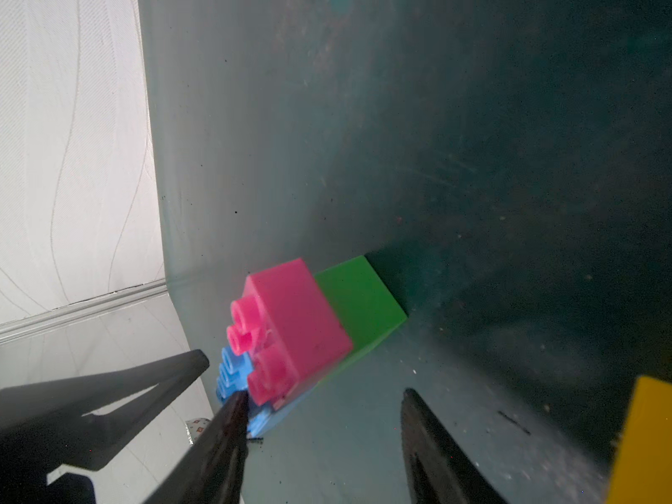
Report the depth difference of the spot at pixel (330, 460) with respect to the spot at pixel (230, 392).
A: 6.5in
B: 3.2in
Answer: B: 3.2in
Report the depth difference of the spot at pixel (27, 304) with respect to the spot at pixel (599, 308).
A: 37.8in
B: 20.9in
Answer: B: 20.9in
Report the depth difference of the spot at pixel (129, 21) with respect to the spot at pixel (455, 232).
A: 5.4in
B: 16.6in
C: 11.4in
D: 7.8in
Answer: C: 11.4in
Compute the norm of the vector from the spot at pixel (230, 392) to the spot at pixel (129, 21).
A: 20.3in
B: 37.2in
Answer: A: 20.3in
